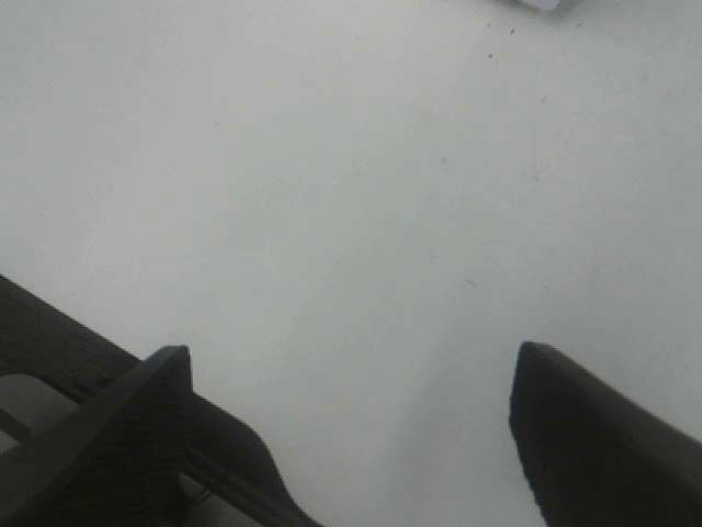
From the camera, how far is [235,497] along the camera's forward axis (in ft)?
1.019

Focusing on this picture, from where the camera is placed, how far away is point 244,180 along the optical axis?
14.32 inches

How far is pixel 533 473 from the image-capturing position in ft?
0.361

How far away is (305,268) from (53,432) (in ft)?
0.872

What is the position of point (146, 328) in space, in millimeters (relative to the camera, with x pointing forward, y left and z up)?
(347, 129, -55)

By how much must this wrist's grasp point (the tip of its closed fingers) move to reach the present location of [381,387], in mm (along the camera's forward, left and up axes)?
(206, -18, -55)

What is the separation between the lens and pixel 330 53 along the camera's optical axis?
0.381 metres

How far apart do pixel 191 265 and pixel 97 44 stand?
18.0 centimetres

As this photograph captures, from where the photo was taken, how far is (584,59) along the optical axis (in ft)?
1.202

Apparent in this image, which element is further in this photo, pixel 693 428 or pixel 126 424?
pixel 693 428

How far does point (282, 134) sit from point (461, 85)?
125mm

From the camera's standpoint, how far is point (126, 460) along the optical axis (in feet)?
0.289

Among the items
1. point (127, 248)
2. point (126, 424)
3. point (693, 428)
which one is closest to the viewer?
point (126, 424)

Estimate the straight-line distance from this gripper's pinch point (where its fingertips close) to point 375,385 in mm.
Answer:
214

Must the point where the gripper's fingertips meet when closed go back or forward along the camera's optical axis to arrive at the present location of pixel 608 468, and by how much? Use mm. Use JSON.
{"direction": "back", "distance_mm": 37}

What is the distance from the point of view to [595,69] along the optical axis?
1.196 ft

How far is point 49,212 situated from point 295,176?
0.166 meters

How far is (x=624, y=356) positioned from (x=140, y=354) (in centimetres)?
29.1

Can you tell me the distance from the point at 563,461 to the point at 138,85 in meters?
0.374

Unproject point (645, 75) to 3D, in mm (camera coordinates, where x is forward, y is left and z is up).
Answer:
(361, -193, 109)

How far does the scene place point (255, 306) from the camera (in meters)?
0.344

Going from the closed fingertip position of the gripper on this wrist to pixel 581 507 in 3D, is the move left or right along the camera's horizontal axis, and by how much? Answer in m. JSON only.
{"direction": "right", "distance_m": 0.038}

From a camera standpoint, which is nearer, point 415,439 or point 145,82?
point 415,439

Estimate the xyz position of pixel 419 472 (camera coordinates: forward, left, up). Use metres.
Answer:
(0.313, -0.039, -0.131)

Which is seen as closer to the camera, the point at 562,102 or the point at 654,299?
the point at 654,299

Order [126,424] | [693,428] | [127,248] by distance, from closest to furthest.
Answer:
[126,424]
[693,428]
[127,248]

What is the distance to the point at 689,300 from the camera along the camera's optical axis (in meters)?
0.327
